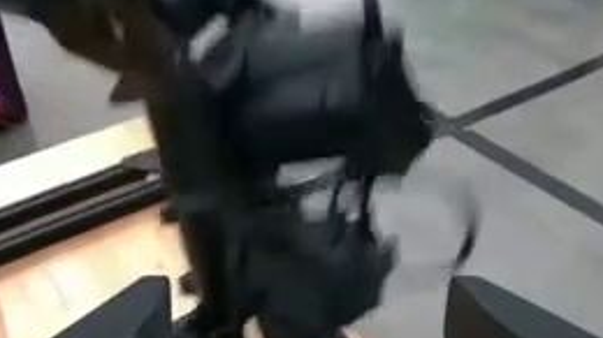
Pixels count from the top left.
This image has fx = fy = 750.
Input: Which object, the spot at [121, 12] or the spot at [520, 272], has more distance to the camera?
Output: The spot at [520, 272].
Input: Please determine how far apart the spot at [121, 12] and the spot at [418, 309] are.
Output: Around 159 centimeters.
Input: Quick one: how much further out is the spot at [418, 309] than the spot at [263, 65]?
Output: Approximately 149 centimeters.
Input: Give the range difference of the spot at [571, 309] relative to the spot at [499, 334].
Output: Just about 173 centimeters.
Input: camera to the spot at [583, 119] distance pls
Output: It's roughly 250 centimeters from the lens.
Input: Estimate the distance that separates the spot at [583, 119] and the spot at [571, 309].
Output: About 89 centimeters, straight-line.
